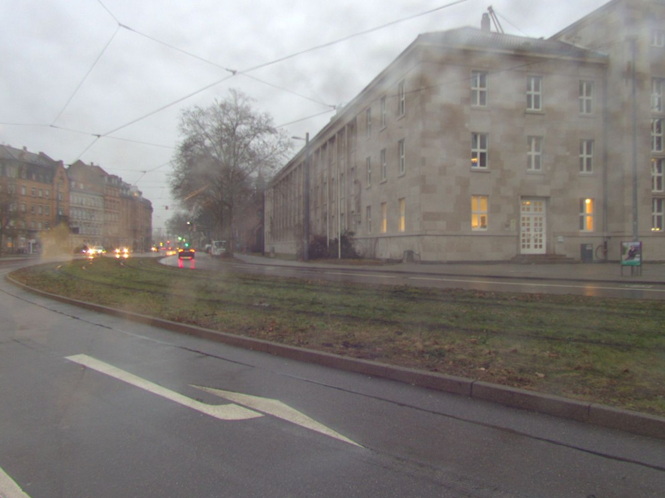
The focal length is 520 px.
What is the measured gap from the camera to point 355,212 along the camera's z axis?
42.5 metres

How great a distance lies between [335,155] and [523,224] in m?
20.7

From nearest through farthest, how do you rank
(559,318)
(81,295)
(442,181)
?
1. (559,318)
2. (81,295)
3. (442,181)

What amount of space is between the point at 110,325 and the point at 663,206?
108ft

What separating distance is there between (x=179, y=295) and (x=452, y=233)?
18.4 metres

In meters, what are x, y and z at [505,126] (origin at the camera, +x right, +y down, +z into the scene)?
(10.03, -6.91, 30.30)

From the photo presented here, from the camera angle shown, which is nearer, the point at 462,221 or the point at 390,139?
the point at 462,221

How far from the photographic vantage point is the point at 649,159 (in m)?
31.0

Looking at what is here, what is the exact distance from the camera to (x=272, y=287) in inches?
657

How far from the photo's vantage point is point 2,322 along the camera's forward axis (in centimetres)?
1025

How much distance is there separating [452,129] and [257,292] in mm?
18762

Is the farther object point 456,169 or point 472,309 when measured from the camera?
point 456,169

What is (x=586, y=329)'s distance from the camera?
318 inches

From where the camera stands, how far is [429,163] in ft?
95.8

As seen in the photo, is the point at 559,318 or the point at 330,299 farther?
the point at 330,299

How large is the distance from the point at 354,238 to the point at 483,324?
32.5m

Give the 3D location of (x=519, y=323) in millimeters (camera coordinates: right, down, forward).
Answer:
(3142, 1214, 8854)

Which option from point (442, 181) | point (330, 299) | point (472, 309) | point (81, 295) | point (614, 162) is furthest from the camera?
point (614, 162)

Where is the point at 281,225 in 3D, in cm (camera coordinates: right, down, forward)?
(-761, -347, 7912)

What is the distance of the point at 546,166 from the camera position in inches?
1220

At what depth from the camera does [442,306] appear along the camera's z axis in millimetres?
11646

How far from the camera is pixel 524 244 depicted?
30942 millimetres

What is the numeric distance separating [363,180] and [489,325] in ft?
103
